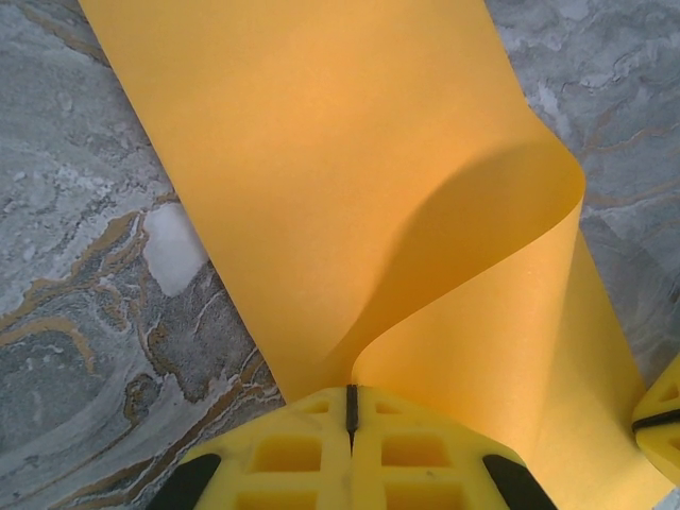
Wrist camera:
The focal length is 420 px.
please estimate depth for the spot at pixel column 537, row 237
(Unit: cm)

11.1 centimeters

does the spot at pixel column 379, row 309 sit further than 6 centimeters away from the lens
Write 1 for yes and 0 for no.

1

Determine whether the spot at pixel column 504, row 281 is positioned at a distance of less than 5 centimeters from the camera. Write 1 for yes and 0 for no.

0

